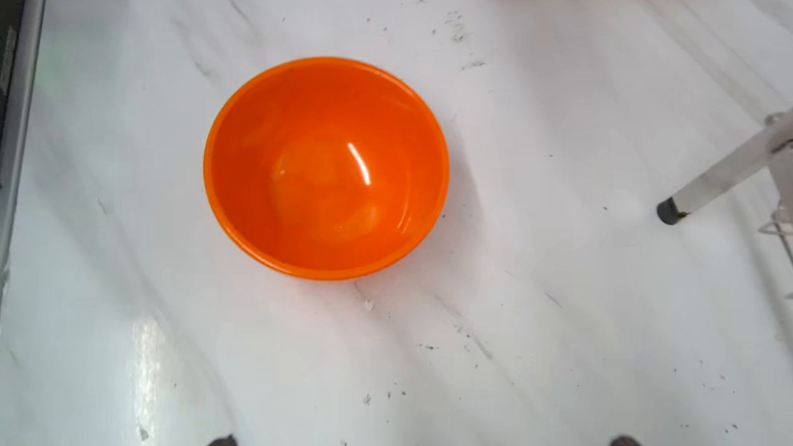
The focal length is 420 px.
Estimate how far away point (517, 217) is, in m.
0.26
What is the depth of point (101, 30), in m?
0.27
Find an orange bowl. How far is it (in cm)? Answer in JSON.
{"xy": [328, 161], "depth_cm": 23.4}
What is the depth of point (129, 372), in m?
0.20
